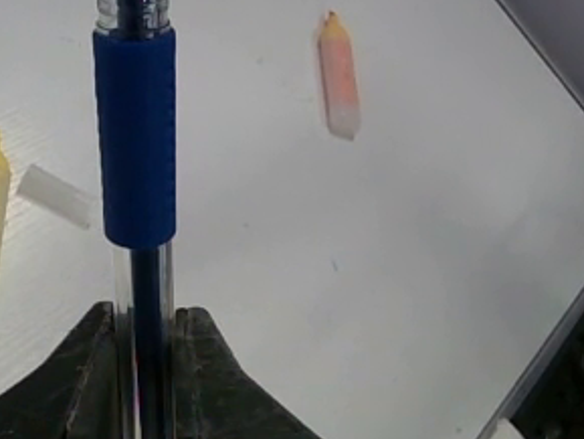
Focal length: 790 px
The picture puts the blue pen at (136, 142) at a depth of ten centimetres.
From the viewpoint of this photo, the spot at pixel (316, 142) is fifty-five centimetres away.
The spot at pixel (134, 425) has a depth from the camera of twelve centimetres.
